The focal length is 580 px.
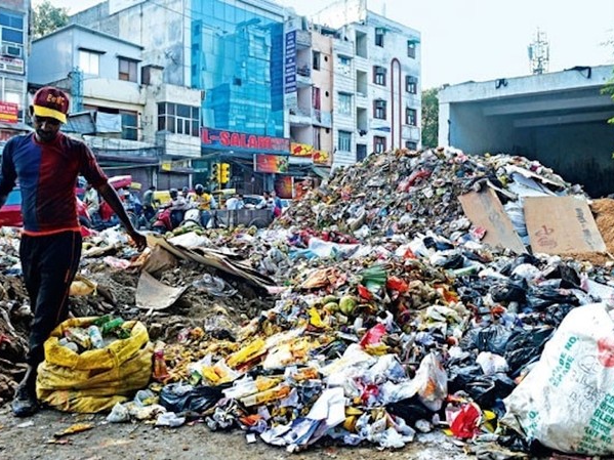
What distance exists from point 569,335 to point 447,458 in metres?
0.75

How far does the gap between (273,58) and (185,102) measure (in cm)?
742

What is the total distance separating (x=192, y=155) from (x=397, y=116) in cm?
1740

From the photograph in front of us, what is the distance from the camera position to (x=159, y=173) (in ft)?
83.7

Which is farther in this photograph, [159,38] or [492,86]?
[159,38]

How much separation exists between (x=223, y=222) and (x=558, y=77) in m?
8.66

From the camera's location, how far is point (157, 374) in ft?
11.0

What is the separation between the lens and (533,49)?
3197 cm

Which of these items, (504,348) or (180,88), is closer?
(504,348)

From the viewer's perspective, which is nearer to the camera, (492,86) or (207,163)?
(492,86)

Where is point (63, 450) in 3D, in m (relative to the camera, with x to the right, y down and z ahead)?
(-1.09, 0.98, 2.60)

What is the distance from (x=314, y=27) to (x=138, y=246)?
110 feet

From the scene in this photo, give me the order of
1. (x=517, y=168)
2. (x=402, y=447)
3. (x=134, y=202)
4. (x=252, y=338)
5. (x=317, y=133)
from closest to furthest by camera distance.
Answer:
(x=402, y=447) < (x=252, y=338) < (x=517, y=168) < (x=134, y=202) < (x=317, y=133)

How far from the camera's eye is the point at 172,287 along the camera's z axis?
5.30 meters

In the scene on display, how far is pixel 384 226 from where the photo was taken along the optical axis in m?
10.2

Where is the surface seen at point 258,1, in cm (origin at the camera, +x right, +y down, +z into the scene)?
(-260, -1234, 3156)

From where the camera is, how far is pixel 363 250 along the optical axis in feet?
25.3

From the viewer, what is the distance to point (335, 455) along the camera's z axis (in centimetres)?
257

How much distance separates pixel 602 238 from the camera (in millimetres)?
9012

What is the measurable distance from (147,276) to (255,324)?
62.8 inches

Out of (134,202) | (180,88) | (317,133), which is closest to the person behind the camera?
(134,202)

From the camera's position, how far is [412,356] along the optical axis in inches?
139

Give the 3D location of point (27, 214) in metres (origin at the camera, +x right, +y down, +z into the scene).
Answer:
(-1.51, -0.08, 3.15)
